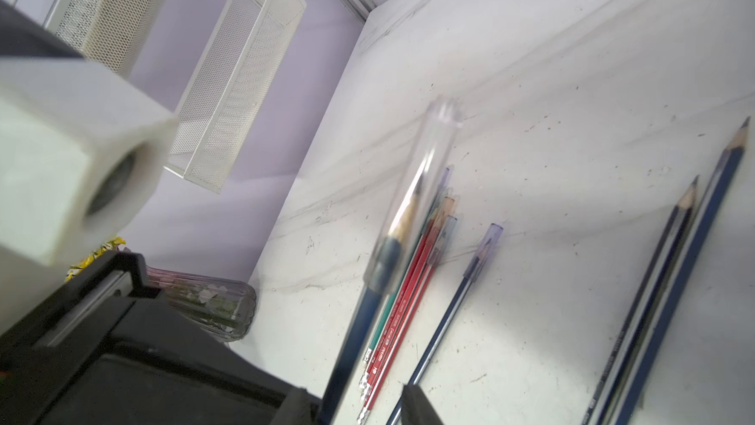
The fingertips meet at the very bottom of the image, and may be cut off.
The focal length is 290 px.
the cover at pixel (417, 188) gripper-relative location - 2 centimeters to the right / 7 centimeters up / 1 centimeter forward
